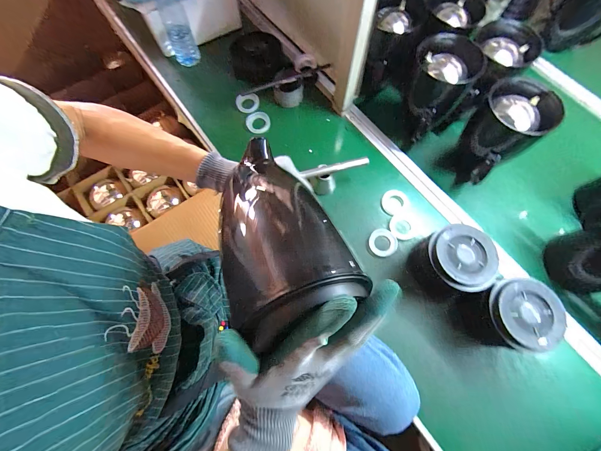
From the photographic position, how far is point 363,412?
369mm

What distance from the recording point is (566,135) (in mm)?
783

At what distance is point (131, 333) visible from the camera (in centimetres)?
28.2

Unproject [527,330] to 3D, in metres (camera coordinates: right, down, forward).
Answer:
(0.369, 0.170, 0.435)

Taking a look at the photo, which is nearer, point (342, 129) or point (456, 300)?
point (456, 300)

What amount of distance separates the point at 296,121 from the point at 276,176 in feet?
1.524

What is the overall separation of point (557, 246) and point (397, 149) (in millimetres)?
395

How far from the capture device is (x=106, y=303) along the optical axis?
247 mm

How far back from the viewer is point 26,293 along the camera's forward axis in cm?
18.7

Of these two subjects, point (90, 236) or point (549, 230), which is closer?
point (90, 236)

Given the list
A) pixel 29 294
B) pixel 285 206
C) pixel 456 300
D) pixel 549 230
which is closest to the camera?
pixel 29 294

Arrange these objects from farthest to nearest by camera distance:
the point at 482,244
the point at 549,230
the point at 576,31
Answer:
the point at 576,31
the point at 549,230
the point at 482,244

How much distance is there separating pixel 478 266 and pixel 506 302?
2.71 inches

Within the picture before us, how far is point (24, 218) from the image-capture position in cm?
18.3

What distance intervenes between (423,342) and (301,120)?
23.49 inches

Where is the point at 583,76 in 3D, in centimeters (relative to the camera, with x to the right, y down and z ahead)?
(87.2, -45.8, 82.5)

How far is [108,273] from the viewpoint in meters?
0.254

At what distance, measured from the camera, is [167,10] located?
71.2 cm

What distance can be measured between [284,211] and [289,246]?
1.74 inches

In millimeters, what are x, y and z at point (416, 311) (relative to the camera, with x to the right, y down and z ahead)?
(242, 178, 559)

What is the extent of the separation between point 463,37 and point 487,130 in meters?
0.202

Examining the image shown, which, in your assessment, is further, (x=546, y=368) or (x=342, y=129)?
(x=342, y=129)

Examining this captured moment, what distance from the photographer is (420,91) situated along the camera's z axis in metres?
0.583
